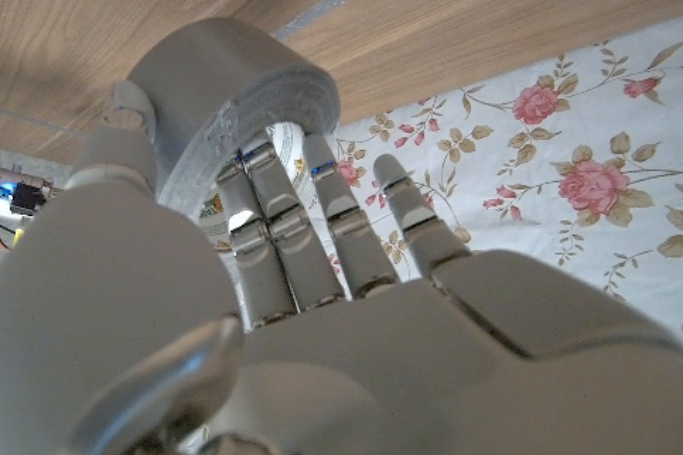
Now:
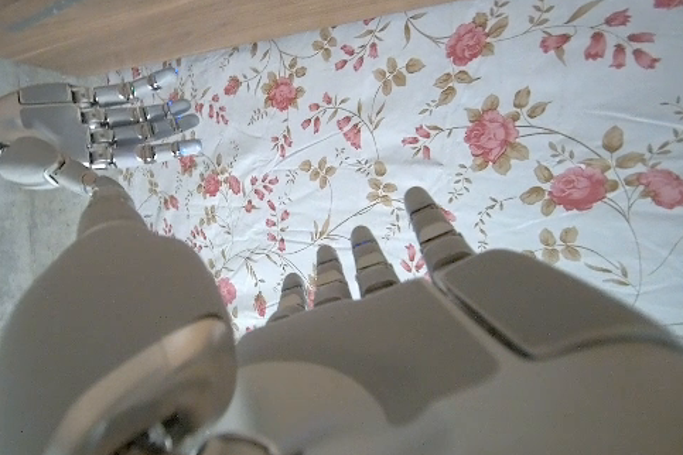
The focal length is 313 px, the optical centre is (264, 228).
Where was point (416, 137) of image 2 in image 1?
[499, 199]
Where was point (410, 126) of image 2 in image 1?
[490, 188]
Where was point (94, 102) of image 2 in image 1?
moved
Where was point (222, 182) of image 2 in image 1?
hidden
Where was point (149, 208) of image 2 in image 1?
hidden
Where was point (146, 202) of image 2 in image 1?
hidden
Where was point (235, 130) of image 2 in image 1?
hidden
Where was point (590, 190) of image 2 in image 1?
out of view
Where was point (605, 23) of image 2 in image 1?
out of view
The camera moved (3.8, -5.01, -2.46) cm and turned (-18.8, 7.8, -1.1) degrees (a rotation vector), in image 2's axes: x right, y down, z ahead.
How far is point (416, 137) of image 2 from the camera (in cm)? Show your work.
Same point in image 1: (499, 199)
Lens distortion: small, but non-square pixels can throw off triangulation
Estimated depth ≈ 43.6 cm
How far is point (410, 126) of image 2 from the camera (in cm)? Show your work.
Same point in image 1: (490, 188)
Lens distortion: small, but non-square pixels can throw off triangulation
Estimated depth ≈ 44.0 cm
